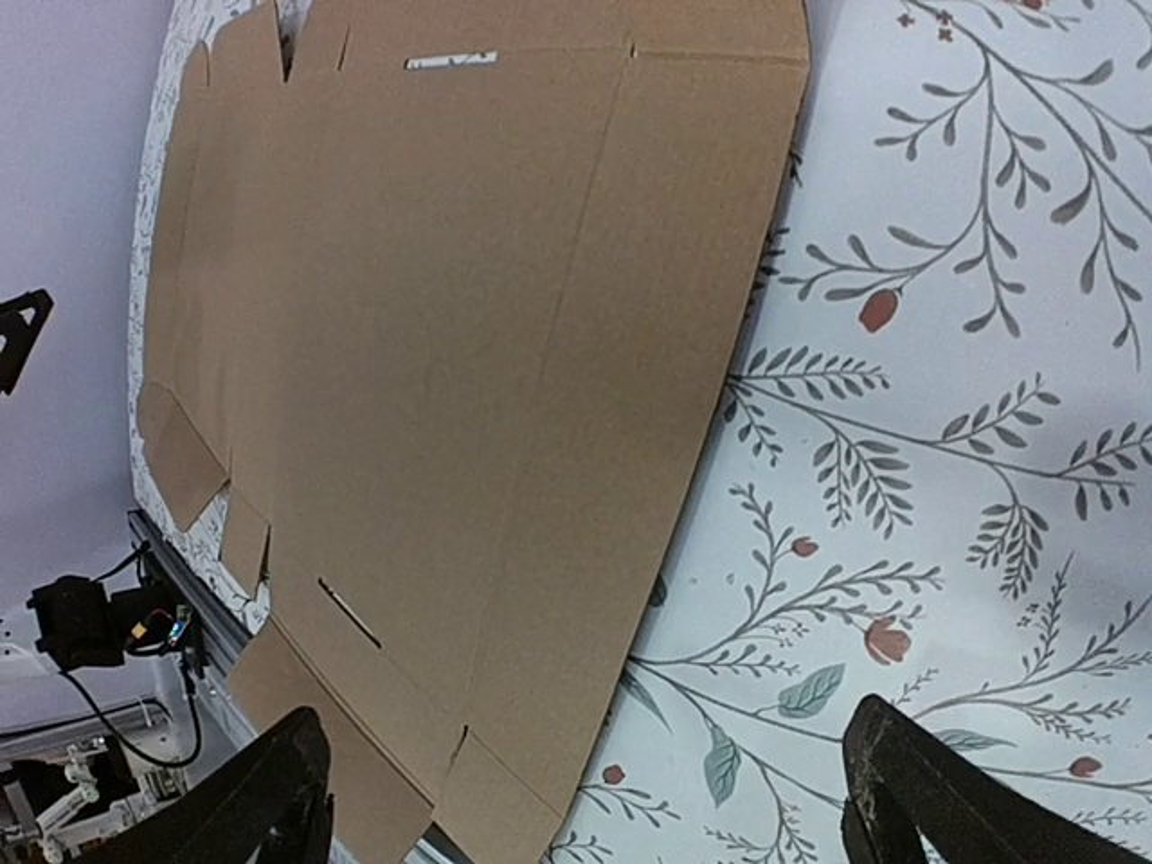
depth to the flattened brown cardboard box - 21.6 cm.
